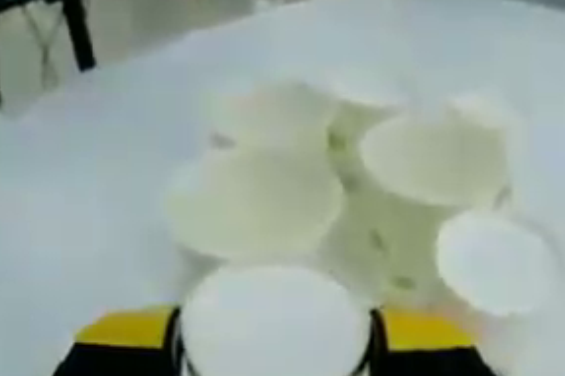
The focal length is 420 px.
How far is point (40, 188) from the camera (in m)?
0.319
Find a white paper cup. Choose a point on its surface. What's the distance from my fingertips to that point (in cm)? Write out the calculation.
Where the fingertips would meet: pixel (306, 297), depth ≈ 12.8 cm
White paper cup: pixel (239, 207), depth ≈ 16.2 cm
Forward = object depth - fingertip depth = 16.2 - 12.8 = 3.4 cm
Right of the fingertips ≈ -2.4 cm
Down from the fingertips ≈ -2.3 cm
Total distance = √(forward² + right² + down²) = √(3.4² + (-2.4)² + (-2.3)²) = 4.8 cm
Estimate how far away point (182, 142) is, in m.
0.367
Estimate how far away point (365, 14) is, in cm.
70.3
